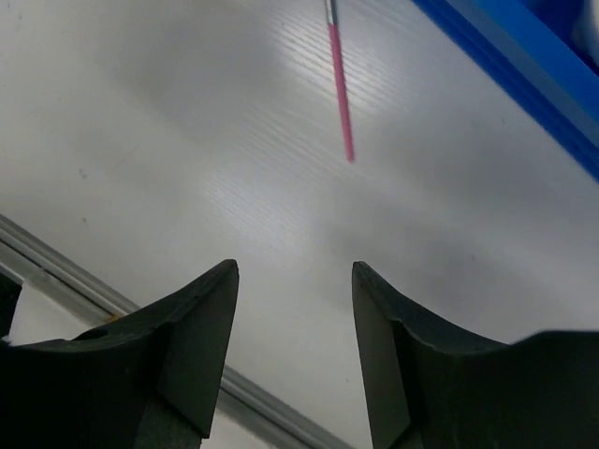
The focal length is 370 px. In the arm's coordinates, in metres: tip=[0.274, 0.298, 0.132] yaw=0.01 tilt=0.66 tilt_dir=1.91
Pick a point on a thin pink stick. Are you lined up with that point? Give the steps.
Thin pink stick: pixel (333, 32)
Going straight down, the gripper lands at: (340, 209)
Gap right in the image ≈ -0.007 m
Gap up in the image ≈ 0.113 m
Image right, in the arm's axes = (cos(yaw), sin(yaw)) = (cos(0.01), sin(0.01)) = (1.000, 0.010)
Image up, in the arm's axes = (-sin(yaw), cos(yaw)) = (-0.010, 1.000)
Move = gap right × image right + gap up × image up = -0.007 × (1.000, 0.010) + 0.113 × (-0.010, 1.000) = (-0.008, 0.113) m
Target = tip + move = (0.274, 0.298) + (-0.008, 0.113) = (0.266, 0.411) m
Distance to move = √((-0.008)² + 0.113²) = 0.113 m
Lined up (within 0.02 m)? 0.113 ≥ 0.02, so no
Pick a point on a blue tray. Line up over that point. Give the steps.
Blue tray: pixel (518, 39)
Going straight down, the gripper lands at: (340, 209)
Gap right in the image ≈ 0.080 m
Gap up in the image ≈ 0.088 m
Image right, in the arm's axes = (cos(yaw), sin(yaw)) = (cos(0.01), sin(0.01)) = (1.000, 0.010)
Image up, in the arm's axes = (-sin(yaw), cos(yaw)) = (-0.010, 1.000)
Move = gap right × image right + gap up × image up = 0.080 × (1.000, 0.010) + 0.088 × (-0.010, 1.000) = (0.079, 0.089) m
Target = tip + move = (0.274, 0.298) + (0.079, 0.089) = (0.353, 0.387) m
Distance to move = √(0.079² + 0.089²) = 0.119 m
Lined up already (within 0.02 m)? 0.119 ≥ 0.02, so no
